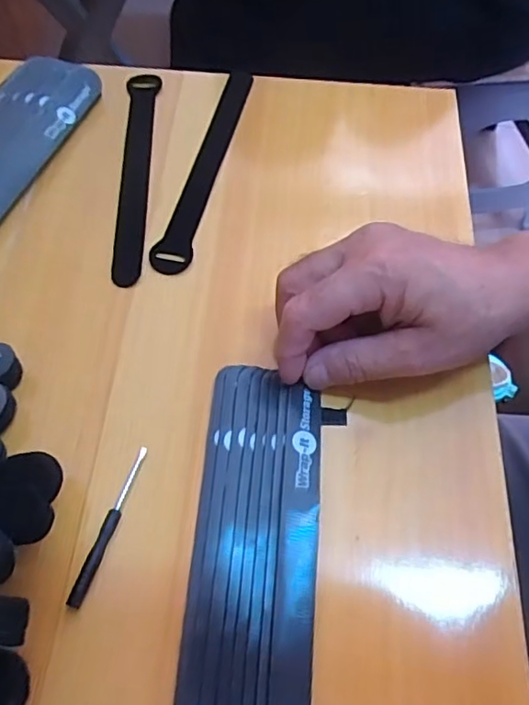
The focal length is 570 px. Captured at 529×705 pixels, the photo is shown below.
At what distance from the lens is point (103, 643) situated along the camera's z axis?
0.25 meters

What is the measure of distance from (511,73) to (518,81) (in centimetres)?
2.2

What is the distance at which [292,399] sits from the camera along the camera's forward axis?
1.003 feet

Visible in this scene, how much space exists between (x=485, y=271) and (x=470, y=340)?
3.6 centimetres

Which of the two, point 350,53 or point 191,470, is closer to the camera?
point 191,470

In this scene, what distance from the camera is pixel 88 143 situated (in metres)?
0.41

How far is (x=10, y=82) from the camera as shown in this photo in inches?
16.08

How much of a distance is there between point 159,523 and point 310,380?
0.11 meters

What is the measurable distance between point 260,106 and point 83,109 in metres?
0.13

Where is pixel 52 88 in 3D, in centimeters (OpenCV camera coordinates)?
(-15.2, -19.0, 40.7)

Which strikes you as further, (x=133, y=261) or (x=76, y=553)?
(x=133, y=261)

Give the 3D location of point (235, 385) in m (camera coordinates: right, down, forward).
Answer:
(-0.016, 0.018, 0.312)

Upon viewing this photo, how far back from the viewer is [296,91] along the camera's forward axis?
431 millimetres

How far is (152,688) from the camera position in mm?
248

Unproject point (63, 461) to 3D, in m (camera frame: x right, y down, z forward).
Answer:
(-0.107, 0.058, 0.300)

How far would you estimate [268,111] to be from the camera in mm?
417

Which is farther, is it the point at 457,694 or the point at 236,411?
the point at 457,694

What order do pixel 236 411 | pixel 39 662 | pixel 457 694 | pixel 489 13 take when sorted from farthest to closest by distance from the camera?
pixel 489 13, pixel 457 694, pixel 236 411, pixel 39 662

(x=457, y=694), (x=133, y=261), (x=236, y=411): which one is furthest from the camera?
(x=457, y=694)

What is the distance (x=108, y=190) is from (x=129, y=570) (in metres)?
0.25

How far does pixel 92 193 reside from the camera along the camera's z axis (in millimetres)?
383

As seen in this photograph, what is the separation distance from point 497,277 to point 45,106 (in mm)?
326

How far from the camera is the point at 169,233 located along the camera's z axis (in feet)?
1.20
